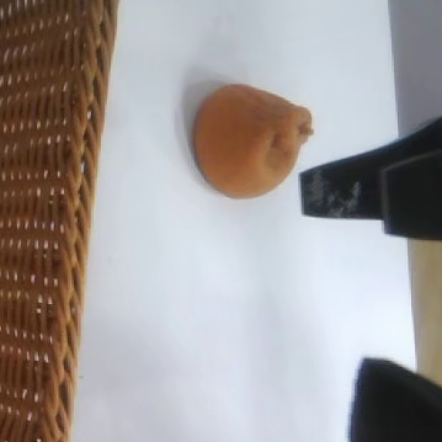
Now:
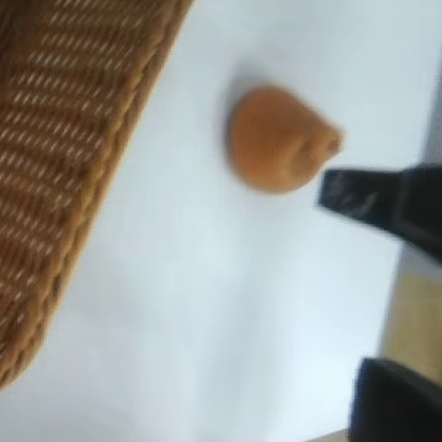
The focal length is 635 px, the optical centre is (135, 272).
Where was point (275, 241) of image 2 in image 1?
[278, 238]
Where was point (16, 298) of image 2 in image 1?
[28, 419]
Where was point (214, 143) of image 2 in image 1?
[185, 165]
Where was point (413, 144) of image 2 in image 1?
[383, 91]
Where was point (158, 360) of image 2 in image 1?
[199, 399]
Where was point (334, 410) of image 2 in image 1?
hidden
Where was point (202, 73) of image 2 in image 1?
[150, 101]
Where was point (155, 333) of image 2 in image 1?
[188, 373]
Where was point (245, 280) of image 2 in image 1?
[260, 286]
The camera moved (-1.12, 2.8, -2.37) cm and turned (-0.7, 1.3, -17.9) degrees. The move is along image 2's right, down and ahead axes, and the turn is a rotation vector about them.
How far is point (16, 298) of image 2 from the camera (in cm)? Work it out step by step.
Same point in image 1: (28, 419)
Lens distortion: small
With the camera's turn undone = (28, 419) rotated by (0.7, -1.3, 17.9) degrees = (-25, 369)
Parallax in y = 369 - 298 = 71 px
Pixels from centre = 369 - 272 = 97 px
Depth = (focal length · move down - pixels from centre · move ahead) / parallax = (635 · 2.8 - 97 · (-2.37)) / 71 = (1778 - (-229.89)) / 71 = 2007.89 / 71 = 28.3 cm
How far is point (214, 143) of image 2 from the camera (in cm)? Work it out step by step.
Same point in image 1: (185, 165)
Lens distortion: small
With the camera's turn undone = (185, 165) rotated by (0.7, -1.3, 17.9) degrees = (202, 176)
Parallax in y = 176 - 143 = 33 px
Pixels from centre = 176 - 272 = -96 px
Depth = (focal length · move down - pixels from centre · move ahead) / parallax = (635 · 2.8 - (-96) · (-2.37)) / 33 = (1778 - 227.52) / 33 = 1550.48 / 33 = 47.0 cm
